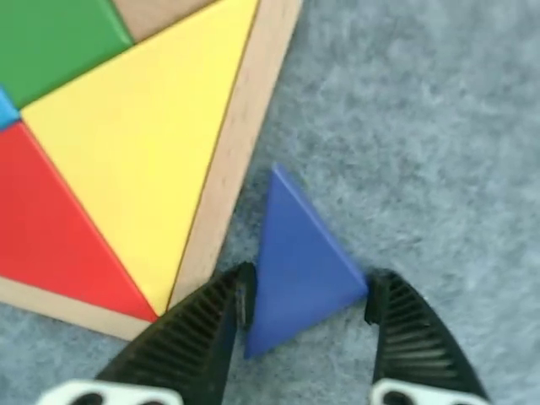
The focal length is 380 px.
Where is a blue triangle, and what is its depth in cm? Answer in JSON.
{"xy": [308, 278], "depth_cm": 11.3}
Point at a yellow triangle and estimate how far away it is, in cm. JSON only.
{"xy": [128, 131], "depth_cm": 9.8}
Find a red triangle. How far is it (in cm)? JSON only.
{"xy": [53, 249], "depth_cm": 11.0}
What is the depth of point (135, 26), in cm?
8.9
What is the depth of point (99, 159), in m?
0.100
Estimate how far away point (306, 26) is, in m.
0.097
